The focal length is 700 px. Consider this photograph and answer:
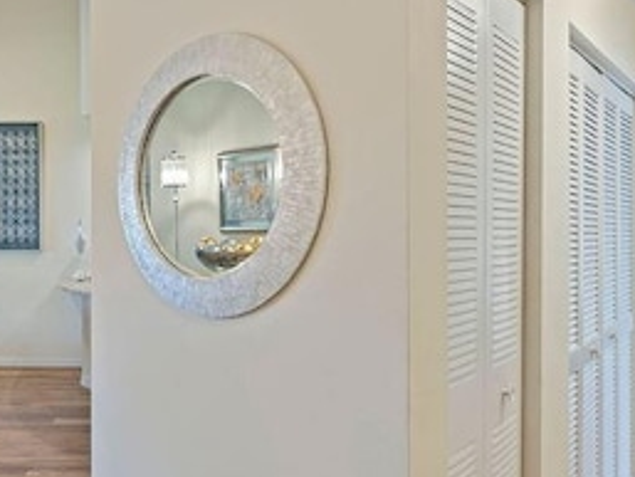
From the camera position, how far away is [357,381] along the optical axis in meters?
1.41

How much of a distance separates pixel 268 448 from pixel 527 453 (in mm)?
874

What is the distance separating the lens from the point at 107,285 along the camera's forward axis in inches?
76.9

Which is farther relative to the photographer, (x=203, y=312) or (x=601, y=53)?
(x=601, y=53)

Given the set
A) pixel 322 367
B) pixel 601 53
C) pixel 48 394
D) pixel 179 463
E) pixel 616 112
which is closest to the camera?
pixel 322 367

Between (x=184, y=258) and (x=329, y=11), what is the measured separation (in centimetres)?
68

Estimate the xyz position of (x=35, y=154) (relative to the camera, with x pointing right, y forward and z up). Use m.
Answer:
(-2.59, 6.02, 0.77)

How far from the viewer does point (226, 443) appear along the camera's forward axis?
1637mm

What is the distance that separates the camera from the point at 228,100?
1.62 meters

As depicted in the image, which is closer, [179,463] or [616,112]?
[179,463]

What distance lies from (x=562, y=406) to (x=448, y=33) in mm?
1248

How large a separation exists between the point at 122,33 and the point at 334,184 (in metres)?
0.88

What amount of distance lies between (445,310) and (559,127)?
0.95m

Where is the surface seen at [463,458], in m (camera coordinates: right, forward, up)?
(0.31, 1.70, -0.50)

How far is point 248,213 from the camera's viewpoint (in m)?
1.60

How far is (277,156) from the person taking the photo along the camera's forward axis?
1.50 meters

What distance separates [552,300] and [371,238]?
37.9 inches

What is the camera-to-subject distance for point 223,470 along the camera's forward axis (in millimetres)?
1642

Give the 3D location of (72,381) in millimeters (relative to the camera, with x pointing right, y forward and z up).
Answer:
(-2071, 5613, -1208)

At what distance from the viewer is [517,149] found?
2020 mm

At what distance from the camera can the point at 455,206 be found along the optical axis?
164 centimetres

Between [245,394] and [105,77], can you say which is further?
[105,77]

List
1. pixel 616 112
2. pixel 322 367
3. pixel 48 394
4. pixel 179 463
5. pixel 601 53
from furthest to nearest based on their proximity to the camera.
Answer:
pixel 48 394
pixel 616 112
pixel 601 53
pixel 179 463
pixel 322 367
